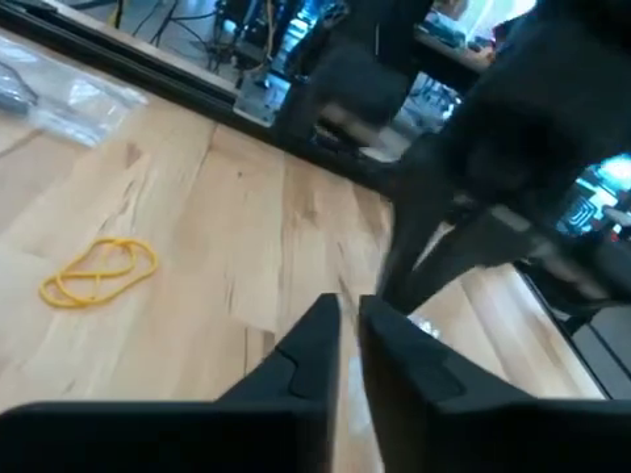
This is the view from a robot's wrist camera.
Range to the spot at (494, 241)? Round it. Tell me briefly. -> Somewhere near 19 centimetres.
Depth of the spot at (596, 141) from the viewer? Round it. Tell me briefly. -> Roughly 15 centimetres from the viewpoint.
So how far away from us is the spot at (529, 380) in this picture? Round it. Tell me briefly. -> Estimated at 39 centimetres.
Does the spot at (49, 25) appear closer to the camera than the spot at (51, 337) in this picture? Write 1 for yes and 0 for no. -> 0
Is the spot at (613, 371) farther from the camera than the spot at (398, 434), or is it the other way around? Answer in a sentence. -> The spot at (613, 371) is further.
